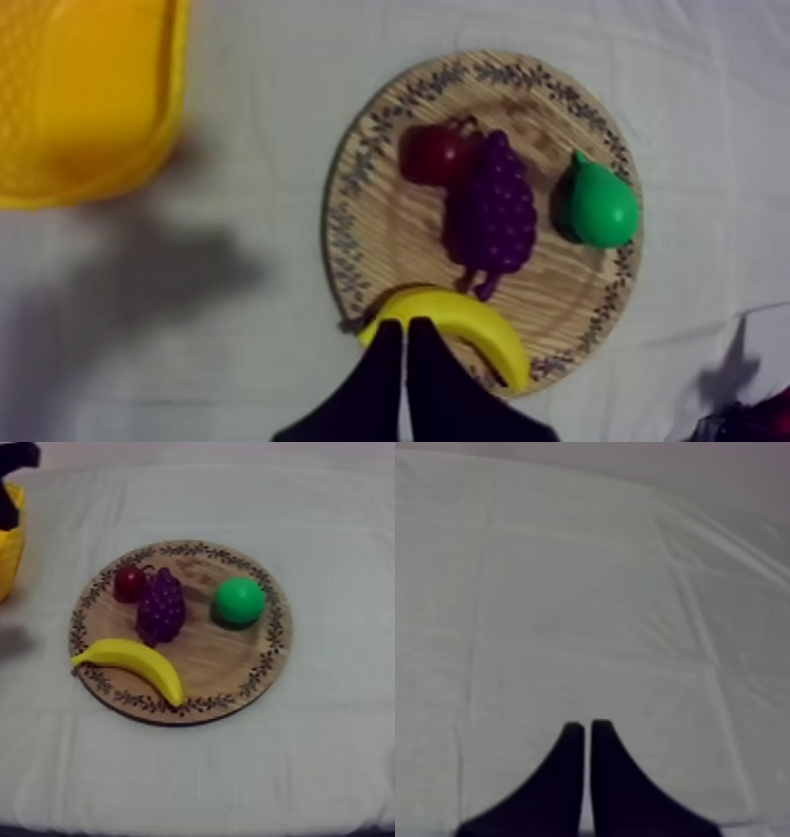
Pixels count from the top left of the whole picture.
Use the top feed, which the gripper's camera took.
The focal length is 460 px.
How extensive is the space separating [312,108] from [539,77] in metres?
0.216

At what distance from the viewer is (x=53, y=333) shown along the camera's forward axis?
1.017ft

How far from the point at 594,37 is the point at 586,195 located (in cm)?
19.4

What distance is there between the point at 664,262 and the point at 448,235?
274mm

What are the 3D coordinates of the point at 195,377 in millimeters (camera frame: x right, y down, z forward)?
(-168, 128, 343)

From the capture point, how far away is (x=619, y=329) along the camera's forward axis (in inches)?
17.41

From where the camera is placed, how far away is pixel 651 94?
1.487 feet

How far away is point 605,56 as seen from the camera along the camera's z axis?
0.437 meters

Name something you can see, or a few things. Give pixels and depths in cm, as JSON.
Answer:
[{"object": "banana", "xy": [471, 324], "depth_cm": 35.8}, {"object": "board", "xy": [376, 235], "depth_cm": 37.2}, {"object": "basket", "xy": [82, 93], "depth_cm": 31.4}, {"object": "grapes", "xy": [493, 211], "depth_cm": 35.0}]

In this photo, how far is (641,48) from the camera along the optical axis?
45.1 centimetres

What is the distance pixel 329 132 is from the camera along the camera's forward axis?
37.0 centimetres

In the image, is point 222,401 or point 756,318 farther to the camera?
point 756,318

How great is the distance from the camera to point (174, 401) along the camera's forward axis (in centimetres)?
33.8

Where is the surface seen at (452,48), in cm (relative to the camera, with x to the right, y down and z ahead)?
(5.4, -16.2, 39.5)

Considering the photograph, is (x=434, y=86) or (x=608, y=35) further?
(x=608, y=35)

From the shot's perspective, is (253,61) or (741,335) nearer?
(253,61)

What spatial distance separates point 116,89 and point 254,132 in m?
0.134

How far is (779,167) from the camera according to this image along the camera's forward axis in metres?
0.530
